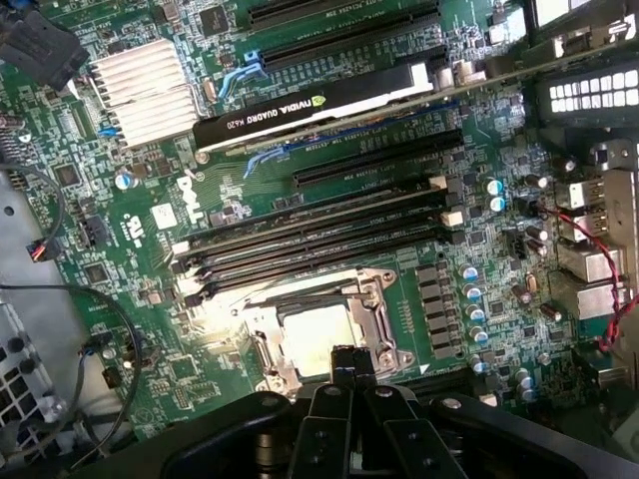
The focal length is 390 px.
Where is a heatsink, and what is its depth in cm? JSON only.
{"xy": [143, 89], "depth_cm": 19.7}
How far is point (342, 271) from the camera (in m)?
0.231
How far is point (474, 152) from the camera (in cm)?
21.1
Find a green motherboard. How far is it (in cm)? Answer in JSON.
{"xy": [205, 363], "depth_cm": 25.2}
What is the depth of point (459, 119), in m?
0.207
